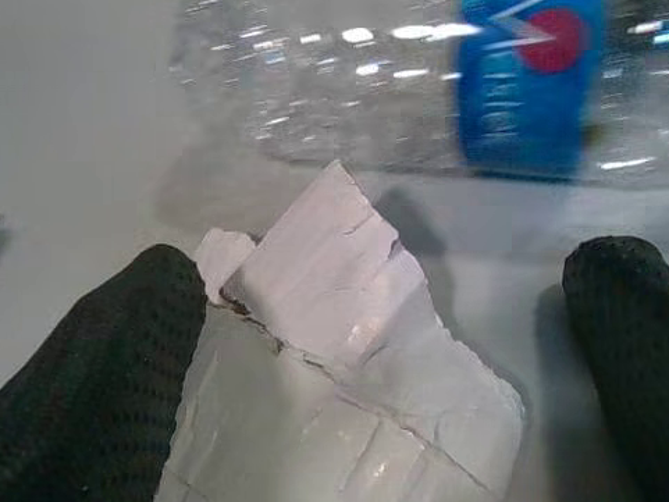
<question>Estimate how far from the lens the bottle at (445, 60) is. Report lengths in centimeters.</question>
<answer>10.0 cm.</answer>
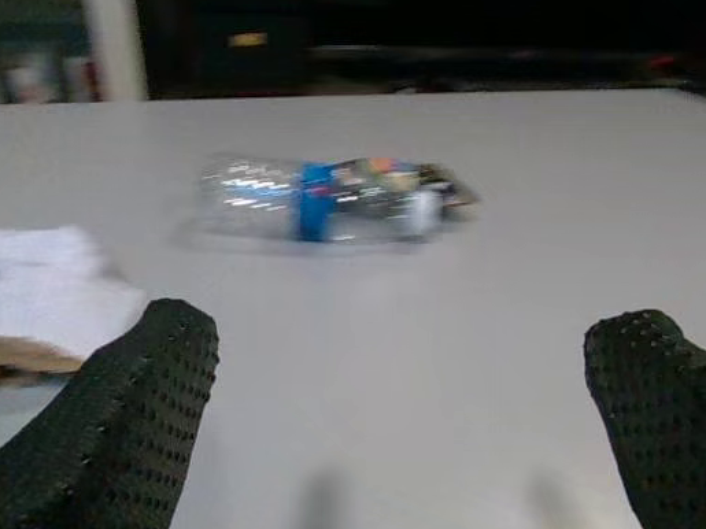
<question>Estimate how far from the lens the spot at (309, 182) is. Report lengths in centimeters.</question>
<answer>33.9 cm.</answer>
